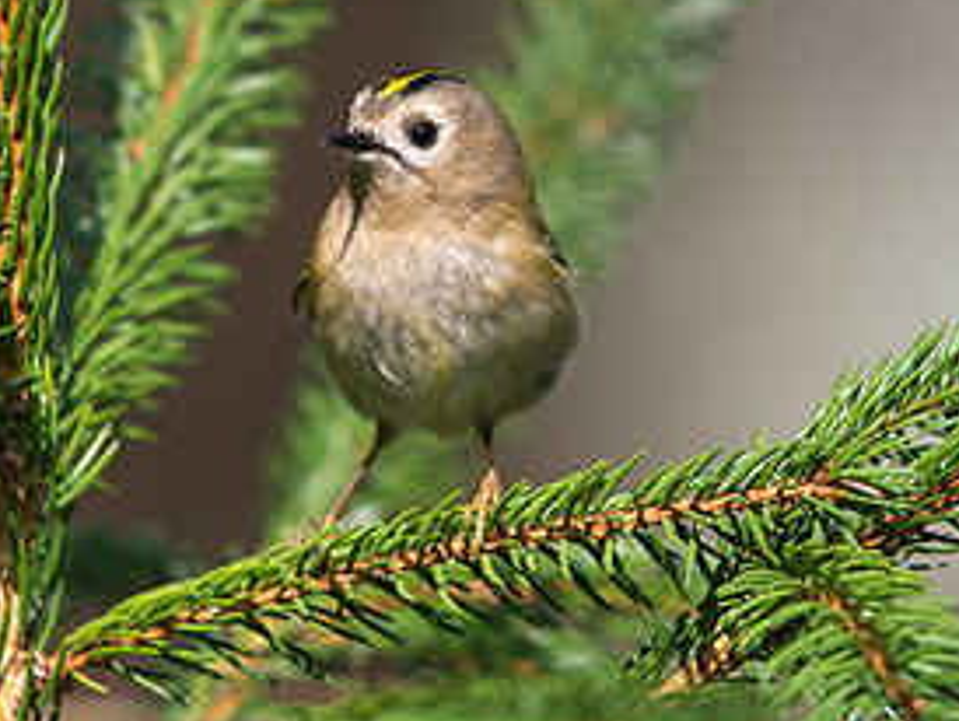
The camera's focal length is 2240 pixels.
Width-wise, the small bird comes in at 0.050 m.
